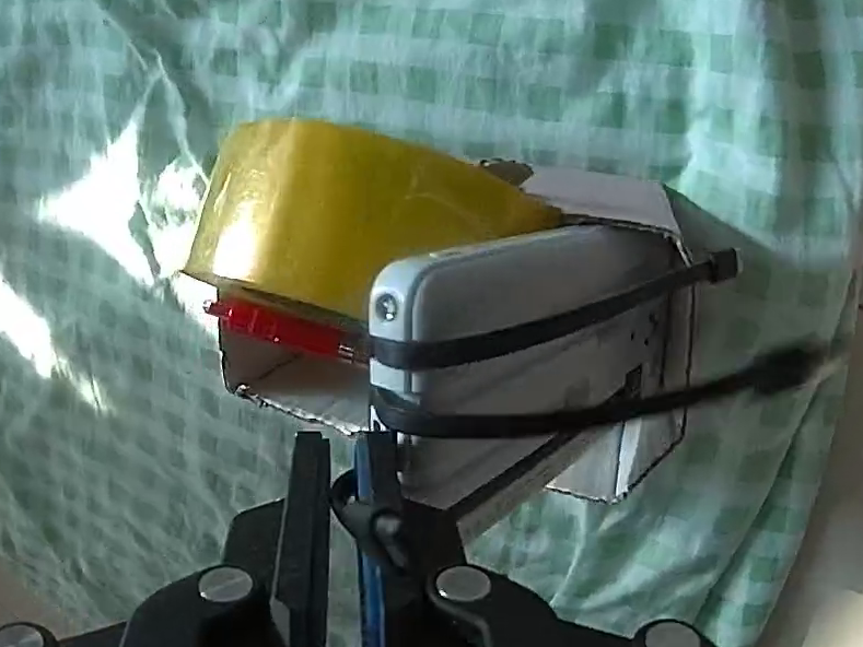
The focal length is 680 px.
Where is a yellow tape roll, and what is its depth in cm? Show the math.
Position in the image: (311, 206)
Opposite edges: (352, 319), (400, 141)
Size in pixels = sqrt((400 - 352)^2 + (319 - 141)^2) = 184 px
Physical size ≈ 4.4 cm
Depth = focal length * physical size / size in pixels = 680 * 4.4 / 184 = 16.3 cm
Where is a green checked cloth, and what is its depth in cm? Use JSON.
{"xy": [62, 72], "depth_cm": 38.1}
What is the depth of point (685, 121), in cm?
24.0
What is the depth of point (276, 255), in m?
0.163
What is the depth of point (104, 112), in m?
0.367
